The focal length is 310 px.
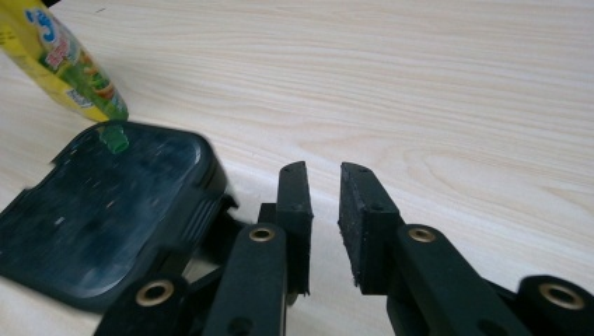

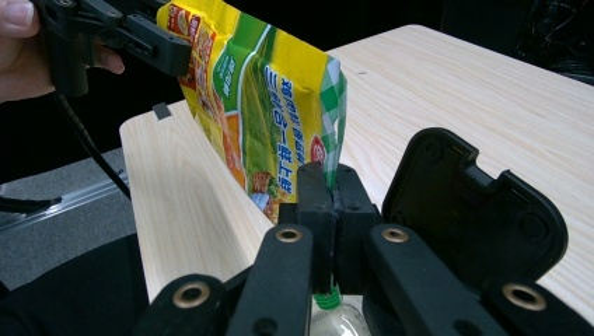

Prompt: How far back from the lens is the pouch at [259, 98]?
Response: 13.4cm.

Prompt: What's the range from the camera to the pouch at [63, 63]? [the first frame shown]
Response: 22.4cm.

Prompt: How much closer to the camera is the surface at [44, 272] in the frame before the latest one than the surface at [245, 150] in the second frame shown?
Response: 6.5cm.

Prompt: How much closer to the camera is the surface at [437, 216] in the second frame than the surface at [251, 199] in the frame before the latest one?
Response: 6.5cm.

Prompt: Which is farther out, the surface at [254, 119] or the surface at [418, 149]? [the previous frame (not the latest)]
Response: The surface at [254, 119].

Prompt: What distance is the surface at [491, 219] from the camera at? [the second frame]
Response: 11.9cm.

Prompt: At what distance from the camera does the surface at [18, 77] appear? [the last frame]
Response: 23.3cm.

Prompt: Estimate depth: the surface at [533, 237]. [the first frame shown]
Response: 16.6cm.

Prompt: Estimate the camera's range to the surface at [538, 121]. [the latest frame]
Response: 37.4cm.

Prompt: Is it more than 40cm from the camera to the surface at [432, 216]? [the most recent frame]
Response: No.

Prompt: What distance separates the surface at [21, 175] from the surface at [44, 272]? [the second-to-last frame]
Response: 21.0cm.

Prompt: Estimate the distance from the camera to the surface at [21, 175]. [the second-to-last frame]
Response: 25.6cm.

